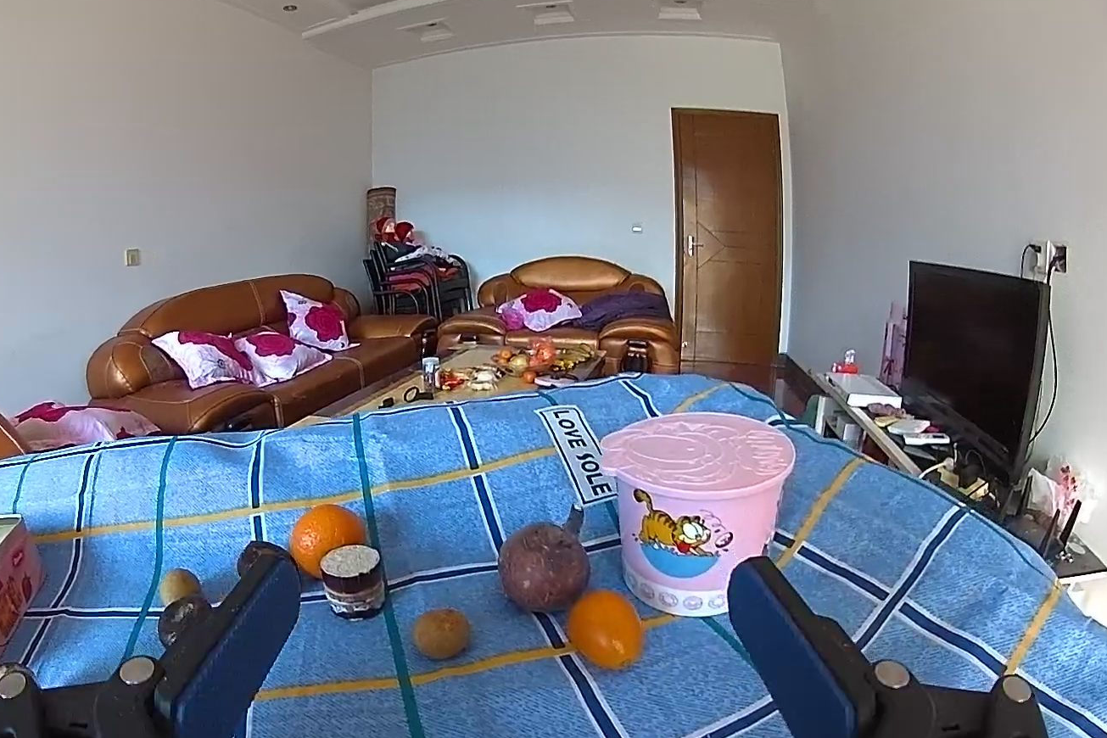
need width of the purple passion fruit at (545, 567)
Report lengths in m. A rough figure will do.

0.05 meters

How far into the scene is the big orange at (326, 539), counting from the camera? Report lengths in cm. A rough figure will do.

28 centimeters

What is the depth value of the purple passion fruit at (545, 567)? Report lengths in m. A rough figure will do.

0.25 meters

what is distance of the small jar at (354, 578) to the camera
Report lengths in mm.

253 millimeters

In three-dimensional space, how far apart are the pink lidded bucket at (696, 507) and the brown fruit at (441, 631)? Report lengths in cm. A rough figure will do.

13 centimeters

